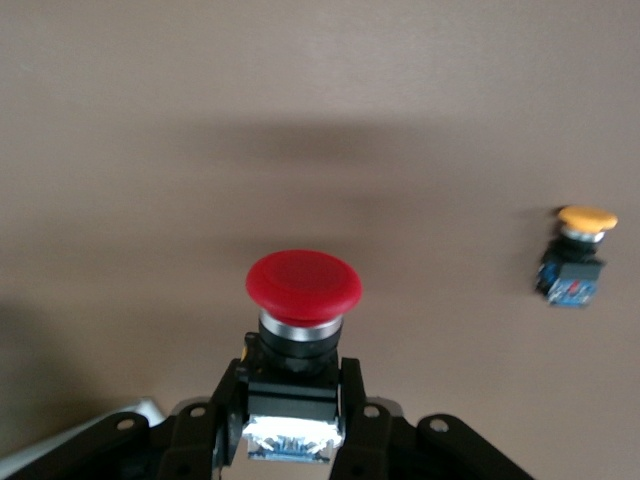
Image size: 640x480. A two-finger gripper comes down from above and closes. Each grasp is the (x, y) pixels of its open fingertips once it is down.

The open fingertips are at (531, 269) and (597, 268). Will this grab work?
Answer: Yes

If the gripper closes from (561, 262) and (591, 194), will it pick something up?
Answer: No

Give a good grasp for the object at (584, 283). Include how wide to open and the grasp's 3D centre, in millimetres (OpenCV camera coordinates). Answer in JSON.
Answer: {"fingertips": [[534, 251], [604, 254]], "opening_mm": 59, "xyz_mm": [211, 10, 328]}

